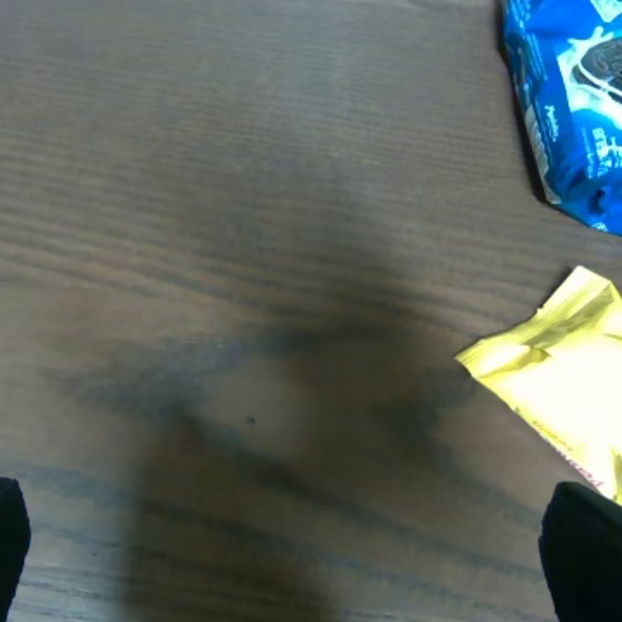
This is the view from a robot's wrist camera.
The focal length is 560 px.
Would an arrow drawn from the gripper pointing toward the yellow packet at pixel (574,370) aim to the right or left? right
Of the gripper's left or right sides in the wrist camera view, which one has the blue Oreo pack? right
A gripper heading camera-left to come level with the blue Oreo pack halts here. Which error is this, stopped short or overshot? overshot
